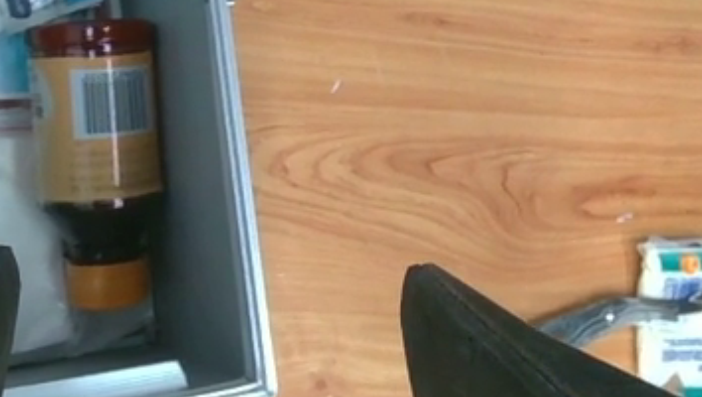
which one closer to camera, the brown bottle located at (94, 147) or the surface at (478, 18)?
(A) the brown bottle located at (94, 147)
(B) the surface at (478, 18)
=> A
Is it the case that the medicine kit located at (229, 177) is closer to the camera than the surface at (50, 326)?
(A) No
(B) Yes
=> B
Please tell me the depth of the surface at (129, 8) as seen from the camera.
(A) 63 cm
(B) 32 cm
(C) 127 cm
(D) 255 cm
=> B
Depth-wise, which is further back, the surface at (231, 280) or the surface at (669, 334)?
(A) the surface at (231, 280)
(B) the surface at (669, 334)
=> B
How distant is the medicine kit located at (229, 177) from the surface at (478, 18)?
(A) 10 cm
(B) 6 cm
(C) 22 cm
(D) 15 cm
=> C
